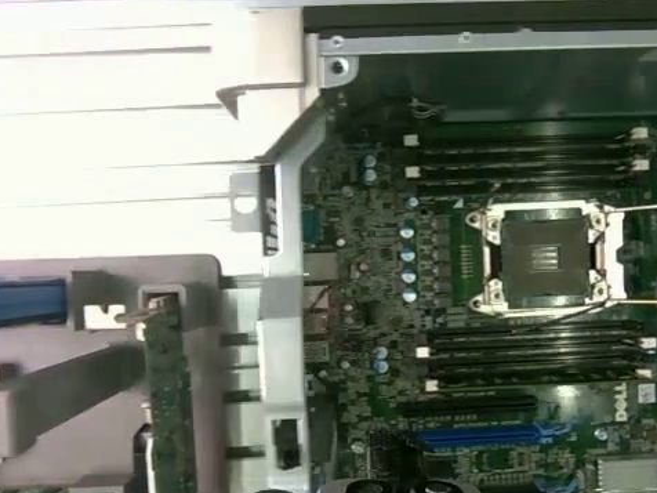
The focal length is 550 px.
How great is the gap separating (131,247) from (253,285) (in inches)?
3.47

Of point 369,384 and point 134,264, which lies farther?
point 134,264

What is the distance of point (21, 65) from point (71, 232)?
0.120 meters

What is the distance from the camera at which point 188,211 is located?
38.7 cm

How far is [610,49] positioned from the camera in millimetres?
210

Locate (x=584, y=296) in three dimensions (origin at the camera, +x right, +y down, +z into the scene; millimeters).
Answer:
(170, 33, 348)

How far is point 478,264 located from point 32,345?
309 mm

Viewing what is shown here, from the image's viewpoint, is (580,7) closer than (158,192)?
Yes

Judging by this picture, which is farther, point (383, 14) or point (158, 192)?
point (158, 192)

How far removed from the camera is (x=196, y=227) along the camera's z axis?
0.386 metres

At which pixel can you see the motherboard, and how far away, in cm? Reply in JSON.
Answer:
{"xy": [371, 275], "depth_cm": 35.7}

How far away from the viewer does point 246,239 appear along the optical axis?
1.258ft

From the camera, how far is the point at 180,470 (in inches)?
12.99

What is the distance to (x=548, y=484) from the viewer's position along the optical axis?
0.347m

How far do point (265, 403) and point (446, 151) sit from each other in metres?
0.215

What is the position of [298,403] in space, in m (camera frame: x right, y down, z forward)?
(-0.011, 0.061, 0.209)

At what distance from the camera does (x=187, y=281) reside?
37.9 cm

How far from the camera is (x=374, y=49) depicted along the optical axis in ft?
0.697
